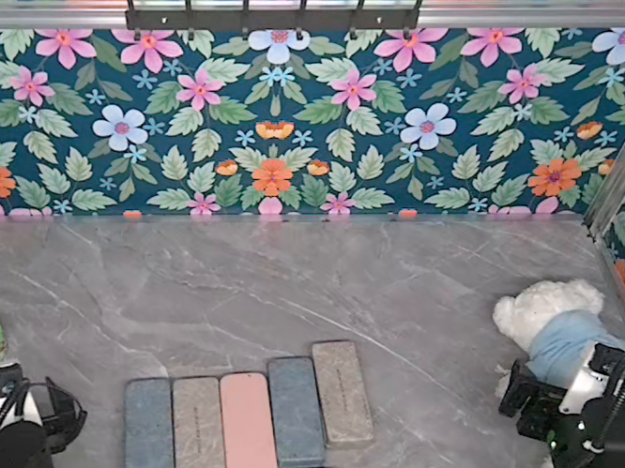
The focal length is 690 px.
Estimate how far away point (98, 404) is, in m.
0.995
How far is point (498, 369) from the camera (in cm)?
102.7
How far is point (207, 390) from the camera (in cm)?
97.2
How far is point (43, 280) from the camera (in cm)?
113.5
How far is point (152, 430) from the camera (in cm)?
92.9
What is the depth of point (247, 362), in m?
1.044
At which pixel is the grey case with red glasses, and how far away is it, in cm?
(148, 434), 92.9 cm
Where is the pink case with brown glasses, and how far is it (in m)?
(247, 411), 0.953 m
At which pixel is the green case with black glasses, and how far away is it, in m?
(343, 405), 0.959 m
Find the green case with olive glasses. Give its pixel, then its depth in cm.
(295, 410), 94.8 cm
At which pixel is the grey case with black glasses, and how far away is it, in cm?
(197, 400), 96.0 cm
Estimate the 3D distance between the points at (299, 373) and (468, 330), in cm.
29.3
